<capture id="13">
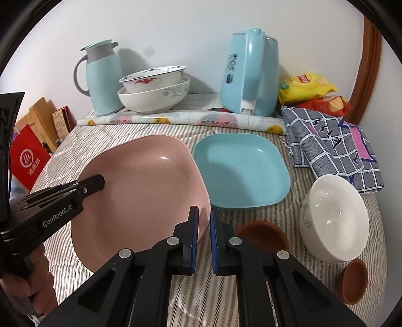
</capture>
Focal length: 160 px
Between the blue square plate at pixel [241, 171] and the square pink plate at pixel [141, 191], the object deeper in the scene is the blue square plate.
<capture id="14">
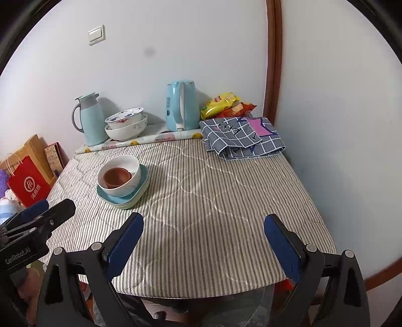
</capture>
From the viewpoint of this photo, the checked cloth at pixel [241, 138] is 51.2cm away.
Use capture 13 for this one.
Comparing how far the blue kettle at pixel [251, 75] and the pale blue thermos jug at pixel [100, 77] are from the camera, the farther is the pale blue thermos jug.
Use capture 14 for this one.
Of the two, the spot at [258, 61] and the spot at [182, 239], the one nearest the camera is the spot at [182, 239].
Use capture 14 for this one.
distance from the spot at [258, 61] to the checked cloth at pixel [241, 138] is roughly 42.7cm
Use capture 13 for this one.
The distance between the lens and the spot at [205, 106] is 39.2cm.
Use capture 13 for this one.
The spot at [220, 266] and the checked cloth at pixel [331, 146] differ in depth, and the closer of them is the spot at [220, 266].
